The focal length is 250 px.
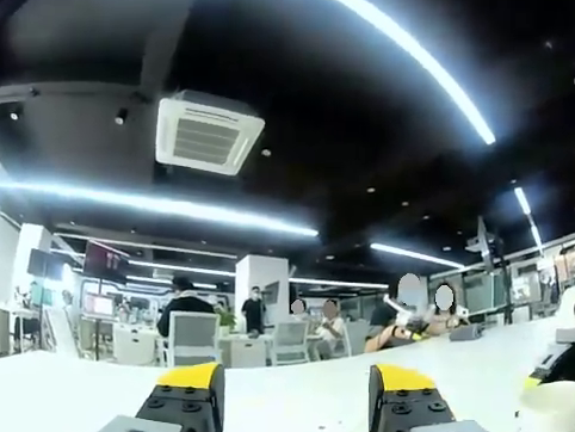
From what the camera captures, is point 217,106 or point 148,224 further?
point 148,224

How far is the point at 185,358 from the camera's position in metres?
1.907

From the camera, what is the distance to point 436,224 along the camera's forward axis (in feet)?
13.670

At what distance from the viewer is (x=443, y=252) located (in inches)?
196.46

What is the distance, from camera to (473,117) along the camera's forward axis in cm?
178.7

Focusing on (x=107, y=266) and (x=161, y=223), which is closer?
(x=107, y=266)

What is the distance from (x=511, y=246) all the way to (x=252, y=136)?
5.800 m

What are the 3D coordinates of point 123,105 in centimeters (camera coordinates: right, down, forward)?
(-175.7, -124.8, 211.5)

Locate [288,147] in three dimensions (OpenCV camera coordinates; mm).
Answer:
(0, -784, 2815)

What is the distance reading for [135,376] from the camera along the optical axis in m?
0.487

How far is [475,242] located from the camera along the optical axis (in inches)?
176.53

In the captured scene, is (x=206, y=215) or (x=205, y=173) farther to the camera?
(x=206, y=215)

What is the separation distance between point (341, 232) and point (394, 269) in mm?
1765

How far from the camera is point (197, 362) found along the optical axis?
194.9 cm

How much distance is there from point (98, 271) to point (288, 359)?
245.5 centimetres

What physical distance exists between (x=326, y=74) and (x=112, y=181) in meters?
3.394

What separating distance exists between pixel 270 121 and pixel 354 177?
1.366 meters

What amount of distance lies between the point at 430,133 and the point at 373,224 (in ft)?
7.404

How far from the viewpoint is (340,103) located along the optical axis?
221.3 cm

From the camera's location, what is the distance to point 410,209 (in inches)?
148.78

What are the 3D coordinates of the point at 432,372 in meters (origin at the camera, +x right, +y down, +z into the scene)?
(0.387, 0.407, 0.495)

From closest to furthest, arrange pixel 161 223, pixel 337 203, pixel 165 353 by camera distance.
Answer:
pixel 165 353, pixel 337 203, pixel 161 223

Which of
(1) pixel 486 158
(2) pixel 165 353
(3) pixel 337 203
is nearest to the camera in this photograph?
(2) pixel 165 353
